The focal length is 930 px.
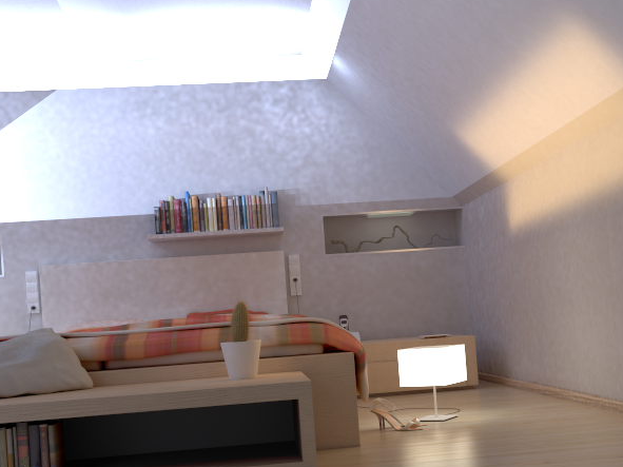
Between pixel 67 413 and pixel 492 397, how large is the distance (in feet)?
9.17

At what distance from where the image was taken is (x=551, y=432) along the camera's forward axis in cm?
348

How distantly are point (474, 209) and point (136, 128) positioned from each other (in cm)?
241

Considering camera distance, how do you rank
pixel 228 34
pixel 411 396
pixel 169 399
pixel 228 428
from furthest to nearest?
pixel 228 34 → pixel 411 396 → pixel 228 428 → pixel 169 399

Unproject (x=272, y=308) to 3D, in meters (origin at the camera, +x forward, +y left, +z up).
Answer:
(6.47, 0.27, -0.52)

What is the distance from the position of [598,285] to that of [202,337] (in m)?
1.81

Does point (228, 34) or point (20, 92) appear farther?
point (20, 92)

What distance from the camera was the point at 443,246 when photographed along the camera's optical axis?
700 centimetres

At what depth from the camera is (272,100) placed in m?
6.72

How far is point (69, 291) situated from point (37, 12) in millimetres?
1853

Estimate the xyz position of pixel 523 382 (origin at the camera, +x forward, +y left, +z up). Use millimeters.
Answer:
(5354, -1235, -865)

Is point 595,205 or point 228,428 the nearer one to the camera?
point 228,428

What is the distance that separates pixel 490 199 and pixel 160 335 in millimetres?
2914

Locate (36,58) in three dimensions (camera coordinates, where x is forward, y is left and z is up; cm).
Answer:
(648, 184, 117)

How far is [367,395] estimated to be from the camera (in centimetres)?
364

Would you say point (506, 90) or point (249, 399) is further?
point (506, 90)

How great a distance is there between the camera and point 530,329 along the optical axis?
5214mm

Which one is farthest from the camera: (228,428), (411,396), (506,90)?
(411,396)

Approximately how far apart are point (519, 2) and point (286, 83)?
3.16m

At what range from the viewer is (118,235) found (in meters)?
6.55

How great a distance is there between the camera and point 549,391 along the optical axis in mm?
4859

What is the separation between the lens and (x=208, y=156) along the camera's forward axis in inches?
262

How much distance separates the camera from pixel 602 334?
4136 millimetres
